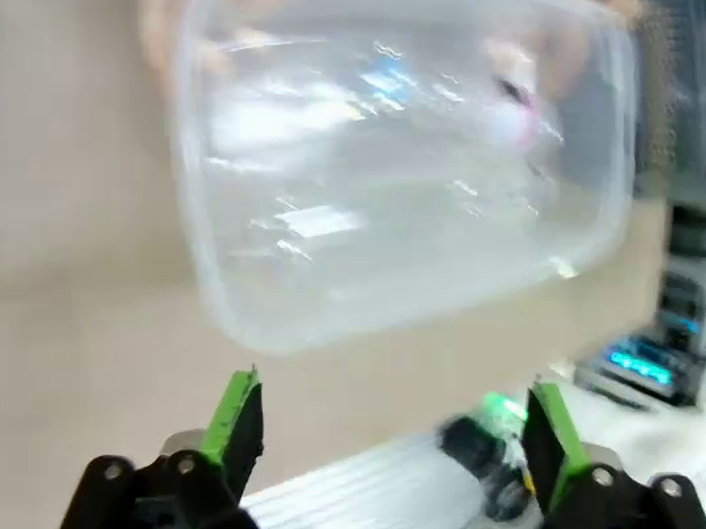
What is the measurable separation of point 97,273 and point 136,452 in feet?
0.578

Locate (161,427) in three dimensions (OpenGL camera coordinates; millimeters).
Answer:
(-186, -157, -422)

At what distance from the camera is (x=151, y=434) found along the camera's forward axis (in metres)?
0.416

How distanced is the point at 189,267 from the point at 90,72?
0.651 feet

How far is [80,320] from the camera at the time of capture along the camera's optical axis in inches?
14.55

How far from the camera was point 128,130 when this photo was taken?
376mm

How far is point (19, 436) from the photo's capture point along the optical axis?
0.339m

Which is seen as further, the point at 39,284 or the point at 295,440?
the point at 295,440

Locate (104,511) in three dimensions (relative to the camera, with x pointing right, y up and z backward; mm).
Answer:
(-50, -49, -78)

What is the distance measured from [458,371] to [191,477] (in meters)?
0.585

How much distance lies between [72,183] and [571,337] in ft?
2.471

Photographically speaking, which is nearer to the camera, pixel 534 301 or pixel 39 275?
pixel 39 275

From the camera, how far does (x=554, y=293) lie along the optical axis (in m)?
0.710

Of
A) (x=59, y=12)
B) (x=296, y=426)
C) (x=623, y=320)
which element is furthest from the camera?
(x=623, y=320)

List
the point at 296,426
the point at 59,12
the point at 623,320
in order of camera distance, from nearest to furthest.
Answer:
the point at 59,12
the point at 296,426
the point at 623,320

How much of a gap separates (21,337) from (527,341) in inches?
26.07

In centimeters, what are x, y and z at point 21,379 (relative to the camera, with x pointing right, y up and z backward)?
(-28.7, -9.8, -34.0)

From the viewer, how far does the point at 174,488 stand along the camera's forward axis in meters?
0.089

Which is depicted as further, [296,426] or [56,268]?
[296,426]

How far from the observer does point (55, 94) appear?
33.1cm

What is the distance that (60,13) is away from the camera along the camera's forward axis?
319mm

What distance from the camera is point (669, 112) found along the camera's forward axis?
56.8 cm

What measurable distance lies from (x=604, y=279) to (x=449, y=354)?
0.366m
